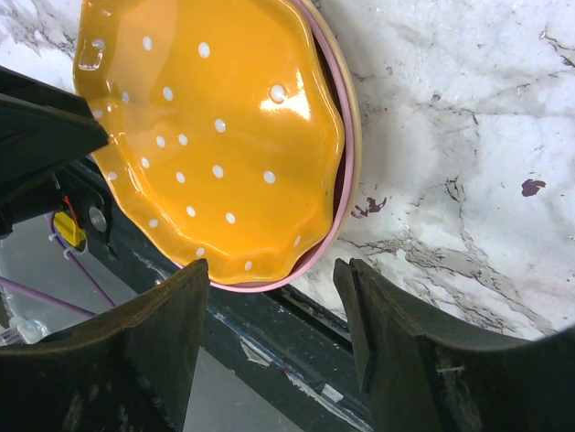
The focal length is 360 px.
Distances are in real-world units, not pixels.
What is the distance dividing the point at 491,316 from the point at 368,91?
141 mm

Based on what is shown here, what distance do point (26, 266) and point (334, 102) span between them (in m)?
0.68

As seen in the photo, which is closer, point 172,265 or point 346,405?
point 346,405

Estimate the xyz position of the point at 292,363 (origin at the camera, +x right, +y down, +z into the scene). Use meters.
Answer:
(0.004, 0.129, 0.311)

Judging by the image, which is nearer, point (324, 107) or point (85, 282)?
point (324, 107)

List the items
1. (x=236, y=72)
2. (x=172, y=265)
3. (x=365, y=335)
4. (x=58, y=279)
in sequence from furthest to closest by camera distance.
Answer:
(x=58, y=279)
(x=172, y=265)
(x=236, y=72)
(x=365, y=335)

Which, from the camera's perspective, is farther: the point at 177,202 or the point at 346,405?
the point at 346,405

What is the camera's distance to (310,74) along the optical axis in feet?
0.53

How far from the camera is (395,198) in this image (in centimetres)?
20.3

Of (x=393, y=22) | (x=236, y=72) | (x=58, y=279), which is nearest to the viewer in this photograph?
(x=393, y=22)

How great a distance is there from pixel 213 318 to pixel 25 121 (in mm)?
235

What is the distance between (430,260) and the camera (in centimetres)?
20.5

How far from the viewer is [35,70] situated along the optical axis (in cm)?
37.2

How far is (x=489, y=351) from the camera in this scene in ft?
0.14

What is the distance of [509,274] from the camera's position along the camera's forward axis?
182 millimetres

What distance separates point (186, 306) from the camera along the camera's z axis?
0.394 ft

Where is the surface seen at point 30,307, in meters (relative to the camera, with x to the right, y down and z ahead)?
(-0.517, 0.185, 0.716)

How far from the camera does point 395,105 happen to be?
7.25 inches

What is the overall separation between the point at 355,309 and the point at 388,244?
0.315 ft

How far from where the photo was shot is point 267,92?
0.19 meters

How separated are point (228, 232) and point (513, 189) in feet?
0.56

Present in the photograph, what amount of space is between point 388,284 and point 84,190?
1.246 ft

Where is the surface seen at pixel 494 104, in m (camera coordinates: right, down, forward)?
(0.093, -0.050, 0.160)
